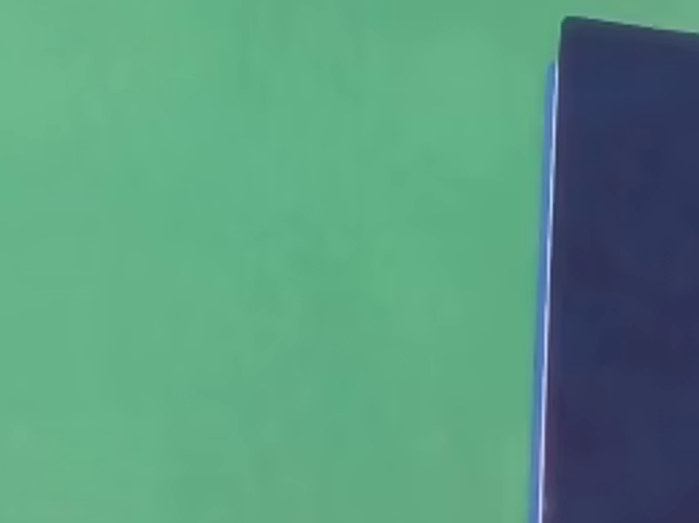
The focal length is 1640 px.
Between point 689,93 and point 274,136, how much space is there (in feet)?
0.340

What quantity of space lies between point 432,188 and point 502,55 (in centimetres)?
4.6

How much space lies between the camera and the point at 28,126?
1.348 feet

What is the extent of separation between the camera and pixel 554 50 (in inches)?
17.22

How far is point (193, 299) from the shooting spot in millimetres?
393

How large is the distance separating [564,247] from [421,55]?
6.9 cm

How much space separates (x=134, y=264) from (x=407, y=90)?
0.087 metres

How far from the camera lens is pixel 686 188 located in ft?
1.335

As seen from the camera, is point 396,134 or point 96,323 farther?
point 396,134

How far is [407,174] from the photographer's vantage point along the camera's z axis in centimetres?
41.5

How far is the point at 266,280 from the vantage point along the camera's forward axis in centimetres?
39.7

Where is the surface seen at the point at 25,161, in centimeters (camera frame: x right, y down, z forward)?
(-8.1, -2.5, 40.6)

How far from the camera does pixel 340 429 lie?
15.01 inches

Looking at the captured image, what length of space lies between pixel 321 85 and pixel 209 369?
0.085 meters

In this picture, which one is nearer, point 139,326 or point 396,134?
point 139,326

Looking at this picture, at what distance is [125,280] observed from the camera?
1.290ft

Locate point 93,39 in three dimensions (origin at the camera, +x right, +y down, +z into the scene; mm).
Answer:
(-67, -58, 425)

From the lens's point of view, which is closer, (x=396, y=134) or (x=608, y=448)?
(x=608, y=448)

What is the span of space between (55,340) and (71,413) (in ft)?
0.062

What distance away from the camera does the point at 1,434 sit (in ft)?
1.221

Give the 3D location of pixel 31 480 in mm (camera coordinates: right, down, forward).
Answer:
(-71, 49, 368)
